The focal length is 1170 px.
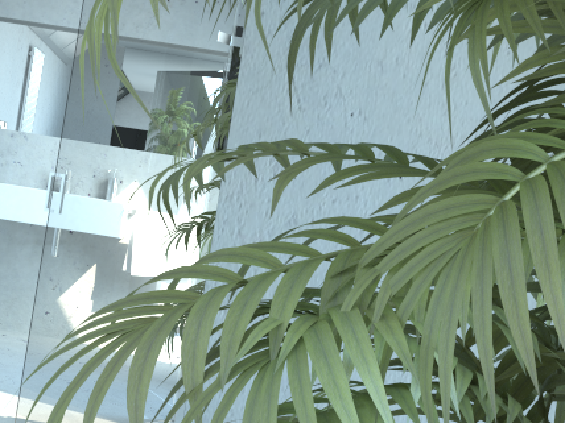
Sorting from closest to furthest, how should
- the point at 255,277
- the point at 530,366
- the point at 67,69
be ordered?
the point at 530,366, the point at 255,277, the point at 67,69

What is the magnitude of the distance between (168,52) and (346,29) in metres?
0.30

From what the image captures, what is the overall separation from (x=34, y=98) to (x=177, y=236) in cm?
33

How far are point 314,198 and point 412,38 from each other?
790mm

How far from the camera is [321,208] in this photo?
1943 millimetres

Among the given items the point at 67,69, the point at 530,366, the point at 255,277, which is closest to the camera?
the point at 530,366

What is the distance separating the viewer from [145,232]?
6.36 ft

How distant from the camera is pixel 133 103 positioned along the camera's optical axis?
1.94 meters

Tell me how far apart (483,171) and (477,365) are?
8.8 inches

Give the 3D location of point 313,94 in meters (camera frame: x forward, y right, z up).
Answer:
(1.94, 0.05, 0.19)

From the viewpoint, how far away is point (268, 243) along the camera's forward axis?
795 mm

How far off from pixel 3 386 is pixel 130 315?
1.26 metres

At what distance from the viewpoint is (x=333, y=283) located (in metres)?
0.74

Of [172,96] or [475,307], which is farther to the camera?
[172,96]

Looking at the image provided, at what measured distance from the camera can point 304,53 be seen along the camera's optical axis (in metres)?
1.94

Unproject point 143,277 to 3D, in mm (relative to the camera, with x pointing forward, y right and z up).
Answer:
(1940, -232, -110)

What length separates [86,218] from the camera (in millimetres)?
1933

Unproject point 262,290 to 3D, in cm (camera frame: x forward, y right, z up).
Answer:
(72, -1, -5)

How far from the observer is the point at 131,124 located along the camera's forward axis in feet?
6.35

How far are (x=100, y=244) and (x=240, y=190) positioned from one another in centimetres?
25

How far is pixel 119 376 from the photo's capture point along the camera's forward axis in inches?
76.3

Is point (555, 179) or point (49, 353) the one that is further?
point (49, 353)

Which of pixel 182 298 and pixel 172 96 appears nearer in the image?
pixel 182 298
